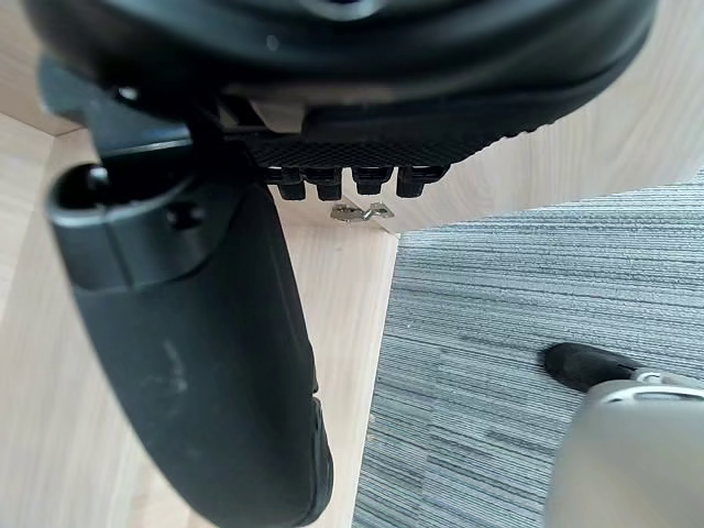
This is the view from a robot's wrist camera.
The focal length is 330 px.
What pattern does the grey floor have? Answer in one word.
Striped

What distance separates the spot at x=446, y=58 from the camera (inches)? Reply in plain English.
I'd estimate 1.8 inches.

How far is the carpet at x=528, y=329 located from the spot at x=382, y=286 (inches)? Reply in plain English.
approx 10.4 inches

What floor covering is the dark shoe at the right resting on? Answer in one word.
Carpet

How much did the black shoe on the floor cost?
I can't tell the shoe's price from this photo.

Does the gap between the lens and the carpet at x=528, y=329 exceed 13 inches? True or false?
True.

